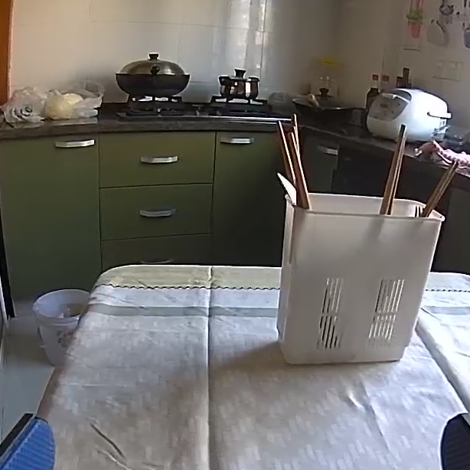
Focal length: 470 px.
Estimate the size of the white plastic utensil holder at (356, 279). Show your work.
True size ≈ 16.8 cm
Edge pixels: (352, 363), (364, 196)
Size in pixels = √((364 - 352)² + (363 - 196)²) = 167 px
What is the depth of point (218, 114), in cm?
191.9
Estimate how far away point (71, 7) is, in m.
1.829
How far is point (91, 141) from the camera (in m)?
1.652
